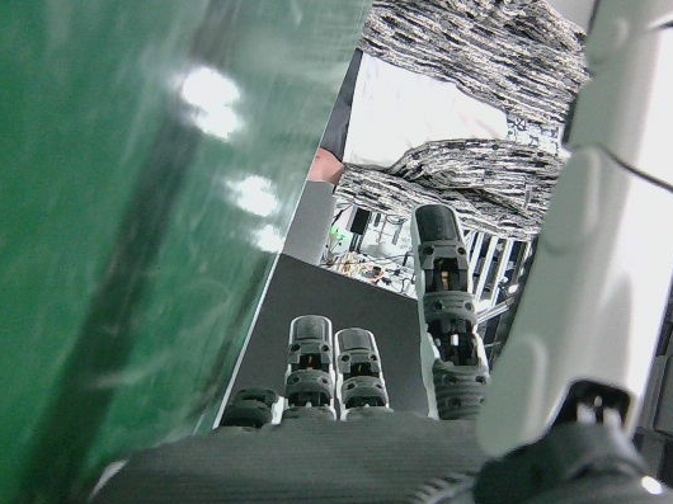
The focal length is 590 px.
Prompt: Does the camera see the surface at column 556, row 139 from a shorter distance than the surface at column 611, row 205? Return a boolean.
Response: False

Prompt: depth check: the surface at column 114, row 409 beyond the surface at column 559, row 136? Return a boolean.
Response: False

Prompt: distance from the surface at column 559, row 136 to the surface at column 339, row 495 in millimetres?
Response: 1326 mm.

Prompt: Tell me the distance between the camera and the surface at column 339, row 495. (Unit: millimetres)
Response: 84 mm.

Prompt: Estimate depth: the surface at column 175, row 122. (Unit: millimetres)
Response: 91 mm.

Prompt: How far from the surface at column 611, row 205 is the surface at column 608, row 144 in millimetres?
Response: 10 mm.

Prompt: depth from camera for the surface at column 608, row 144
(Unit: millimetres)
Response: 86 mm.

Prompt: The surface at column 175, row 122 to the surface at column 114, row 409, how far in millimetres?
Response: 58 mm.

